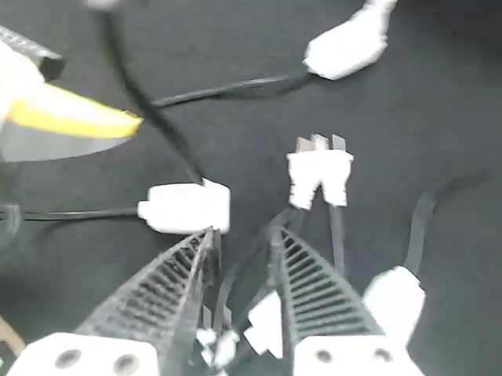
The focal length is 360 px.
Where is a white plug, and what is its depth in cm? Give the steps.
Location: (319, 168)
Edge pixels: (289, 173), (350, 170)
Size in the image = √((350 − 289)² + (173 − 170)²) = 61 px
Actual size ≈ 4.4 cm
Distance = focal length × actual size ÷ size in the image = 360 × 4.4 ÷ 61 = 26.0 cm
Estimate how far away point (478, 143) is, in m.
0.270
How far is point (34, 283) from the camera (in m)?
0.226
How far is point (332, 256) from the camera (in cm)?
23.9
